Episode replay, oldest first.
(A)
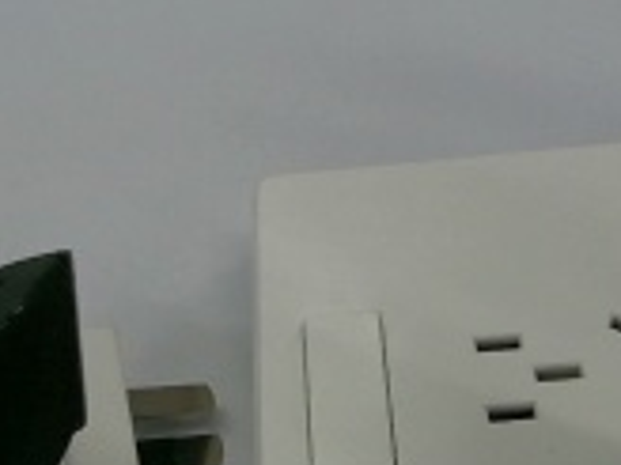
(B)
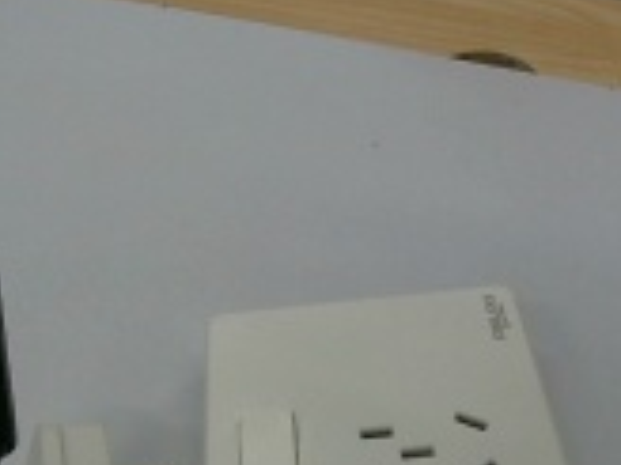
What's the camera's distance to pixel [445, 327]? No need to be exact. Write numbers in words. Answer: twenty-two centimetres
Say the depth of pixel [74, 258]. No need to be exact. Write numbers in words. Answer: twenty-eight centimetres
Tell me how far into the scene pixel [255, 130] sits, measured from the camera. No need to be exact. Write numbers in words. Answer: thirty-two centimetres
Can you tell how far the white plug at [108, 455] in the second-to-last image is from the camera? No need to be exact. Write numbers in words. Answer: thirteen centimetres
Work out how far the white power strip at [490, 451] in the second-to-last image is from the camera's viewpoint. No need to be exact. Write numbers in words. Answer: thirteen centimetres
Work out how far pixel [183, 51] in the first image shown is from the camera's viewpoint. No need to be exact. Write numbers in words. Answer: twenty-three centimetres
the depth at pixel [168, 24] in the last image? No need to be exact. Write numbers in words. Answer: thirty-eight centimetres
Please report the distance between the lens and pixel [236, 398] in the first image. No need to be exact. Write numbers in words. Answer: seventeen centimetres
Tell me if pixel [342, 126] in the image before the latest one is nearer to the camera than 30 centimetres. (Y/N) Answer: Y
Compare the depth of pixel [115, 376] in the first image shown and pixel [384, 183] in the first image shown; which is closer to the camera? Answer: pixel [115, 376] in the first image shown
